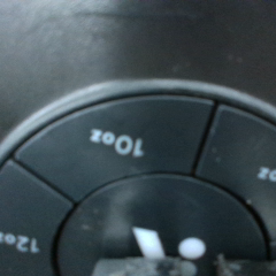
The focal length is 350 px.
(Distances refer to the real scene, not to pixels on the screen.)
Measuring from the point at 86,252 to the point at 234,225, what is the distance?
0.027 metres

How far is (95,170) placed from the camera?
2.26 inches

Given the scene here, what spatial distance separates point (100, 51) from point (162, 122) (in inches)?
0.54

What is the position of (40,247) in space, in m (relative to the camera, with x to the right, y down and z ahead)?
(-0.017, 0.020, 0.064)

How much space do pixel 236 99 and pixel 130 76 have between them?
0.052 feet

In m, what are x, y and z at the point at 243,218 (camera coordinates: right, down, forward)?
(0.018, 0.014, 0.060)

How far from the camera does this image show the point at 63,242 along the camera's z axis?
64mm

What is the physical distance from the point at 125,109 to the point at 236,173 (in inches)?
0.81

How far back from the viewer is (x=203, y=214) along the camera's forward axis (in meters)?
0.060

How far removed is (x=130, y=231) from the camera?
63 millimetres

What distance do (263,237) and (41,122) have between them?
4.3 cm

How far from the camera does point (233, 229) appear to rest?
0.201ft

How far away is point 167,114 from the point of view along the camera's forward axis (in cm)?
5.3

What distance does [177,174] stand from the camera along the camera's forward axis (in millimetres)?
57

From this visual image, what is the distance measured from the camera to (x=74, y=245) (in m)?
0.065

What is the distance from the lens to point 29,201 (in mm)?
60

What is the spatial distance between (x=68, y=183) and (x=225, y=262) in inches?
1.24

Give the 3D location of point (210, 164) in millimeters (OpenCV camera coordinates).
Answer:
(12, 4, 56)
